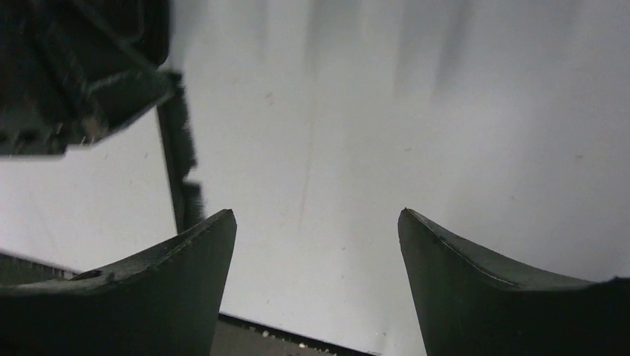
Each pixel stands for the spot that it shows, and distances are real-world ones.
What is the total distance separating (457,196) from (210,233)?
0.149m

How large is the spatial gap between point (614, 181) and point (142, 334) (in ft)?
0.747

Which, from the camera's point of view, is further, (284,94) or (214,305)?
(284,94)

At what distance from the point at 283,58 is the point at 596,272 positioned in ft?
0.749

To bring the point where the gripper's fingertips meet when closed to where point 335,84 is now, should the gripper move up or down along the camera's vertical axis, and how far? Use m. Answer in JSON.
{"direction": "up", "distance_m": 0.075}

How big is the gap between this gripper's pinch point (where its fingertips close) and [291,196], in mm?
77

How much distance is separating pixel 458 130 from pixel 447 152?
14mm

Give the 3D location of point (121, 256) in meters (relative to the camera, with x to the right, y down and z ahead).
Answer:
(-0.176, 0.070, 0.284)

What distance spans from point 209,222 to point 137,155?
16.5cm

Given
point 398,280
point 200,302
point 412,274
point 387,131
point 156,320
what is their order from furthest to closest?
point 398,280, point 387,131, point 412,274, point 200,302, point 156,320

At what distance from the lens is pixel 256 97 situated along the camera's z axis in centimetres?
20.9

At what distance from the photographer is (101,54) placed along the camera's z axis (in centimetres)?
16.0

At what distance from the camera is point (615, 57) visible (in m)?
0.157

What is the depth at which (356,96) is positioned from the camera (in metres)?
0.193

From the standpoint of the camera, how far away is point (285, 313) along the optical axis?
0.840 feet

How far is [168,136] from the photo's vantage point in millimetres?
234

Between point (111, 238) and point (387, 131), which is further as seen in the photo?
point (111, 238)

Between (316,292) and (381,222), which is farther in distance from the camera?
(316,292)

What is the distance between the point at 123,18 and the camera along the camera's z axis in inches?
7.95

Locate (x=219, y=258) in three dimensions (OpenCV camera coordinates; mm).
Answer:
(-38, 31, 124)

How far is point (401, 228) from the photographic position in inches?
5.70

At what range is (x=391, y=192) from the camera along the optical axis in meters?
0.205

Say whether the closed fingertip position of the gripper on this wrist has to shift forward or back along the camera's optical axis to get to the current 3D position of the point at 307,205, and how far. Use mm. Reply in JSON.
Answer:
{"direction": "forward", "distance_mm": 74}

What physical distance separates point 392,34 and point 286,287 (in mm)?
192

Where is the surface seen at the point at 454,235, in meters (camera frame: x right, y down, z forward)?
(0.046, 0.019, 0.108)

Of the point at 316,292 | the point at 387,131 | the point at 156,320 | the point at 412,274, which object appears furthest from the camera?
the point at 316,292

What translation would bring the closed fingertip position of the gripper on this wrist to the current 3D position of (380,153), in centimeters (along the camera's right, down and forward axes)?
(4.0, -3.4, 5.0)
